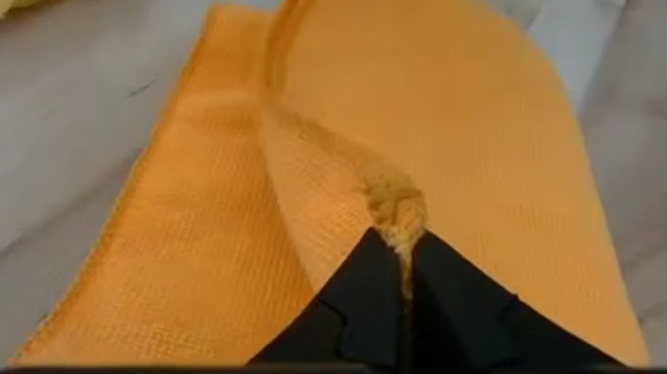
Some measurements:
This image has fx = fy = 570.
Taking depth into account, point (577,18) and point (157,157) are twenty-eight centimetres apart.
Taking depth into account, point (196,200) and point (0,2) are twelve centimetres apart.
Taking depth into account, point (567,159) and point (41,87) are twenty-one centimetres apart.
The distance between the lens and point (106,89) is twenty-two centimetres.
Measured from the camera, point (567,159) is twenty-three centimetres away.
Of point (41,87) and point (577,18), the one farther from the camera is point (577,18).
